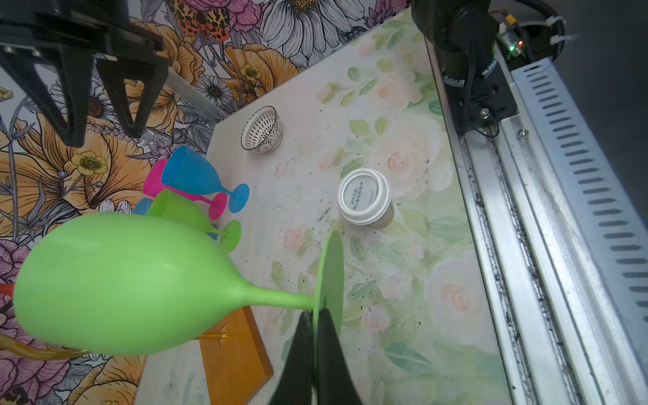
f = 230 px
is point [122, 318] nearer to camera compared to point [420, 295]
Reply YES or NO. YES
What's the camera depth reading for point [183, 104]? around 80.2 cm
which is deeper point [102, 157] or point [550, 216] point [102, 157]
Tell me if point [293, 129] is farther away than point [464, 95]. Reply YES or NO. YES
